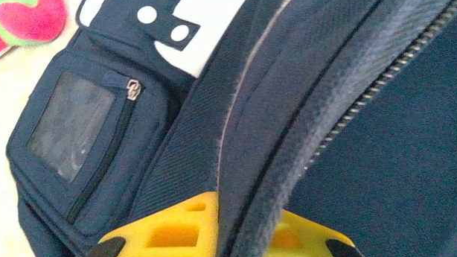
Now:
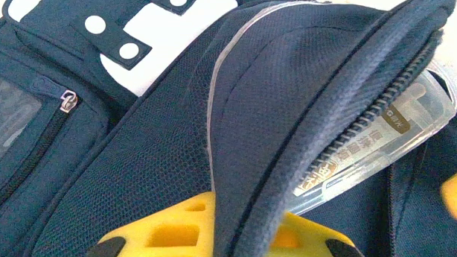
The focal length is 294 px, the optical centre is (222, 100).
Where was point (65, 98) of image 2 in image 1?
[130, 87]
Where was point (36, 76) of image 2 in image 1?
[106, 71]
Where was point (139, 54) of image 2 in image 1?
[189, 34]
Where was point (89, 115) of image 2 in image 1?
[152, 98]
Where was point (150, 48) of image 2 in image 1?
[199, 26]
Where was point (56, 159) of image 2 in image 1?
[130, 143]
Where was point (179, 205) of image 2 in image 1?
on the gripper
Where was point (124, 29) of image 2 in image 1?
[173, 13]
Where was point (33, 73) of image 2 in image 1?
[104, 69]
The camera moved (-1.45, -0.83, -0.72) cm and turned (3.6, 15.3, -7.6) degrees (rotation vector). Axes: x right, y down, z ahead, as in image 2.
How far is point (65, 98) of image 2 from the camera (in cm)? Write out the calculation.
Same point in image 1: (130, 87)
Lens distortion: small
Corrected for the turn = (130, 87) rotated by (-3.6, -15.3, 7.6) degrees = (36, 86)
Parallax in x = 36 − 65 = -29 px
Pixels from centre = 36 − 222 = -186 px
Depth = (focal length × move right − pixels from centre × move ahead) / parallax = (294 × (-1.45) − (-186) × (-0.72)) / (-29) = (-426.3 − 133.92) / (-29) = -560.22 / (-29) = 19.3 cm
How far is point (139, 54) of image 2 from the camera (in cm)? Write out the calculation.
Same point in image 1: (189, 34)
Lens distortion: small
Corrected for the turn = (189, 34) rotated by (-3.6, -15.3, 7.6) degrees = (115, 40)
Parallax in x = 115 − 139 = -24 px
Pixels from centre = 115 − 222 = -107 px
Depth = (focal length × move right − pixels from centre × move ahead) / parallax = (294 × (-1.45) − (-107) × (-0.72)) / (-24) = (-426.3 − 77.04) / (-24) = -503.34 / (-24) = 21.0 cm
